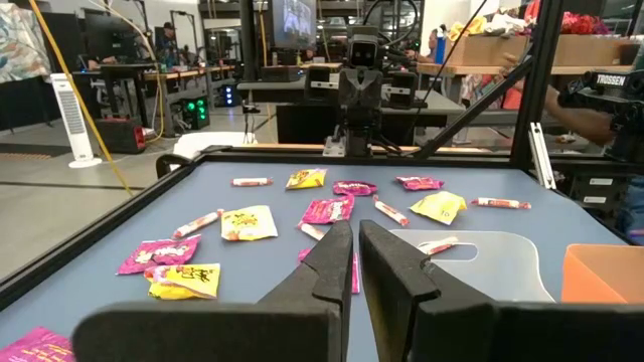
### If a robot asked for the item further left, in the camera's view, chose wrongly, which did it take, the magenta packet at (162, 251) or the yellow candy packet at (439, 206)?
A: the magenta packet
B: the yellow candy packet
B

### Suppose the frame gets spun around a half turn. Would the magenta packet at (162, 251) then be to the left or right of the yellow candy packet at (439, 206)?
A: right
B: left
A

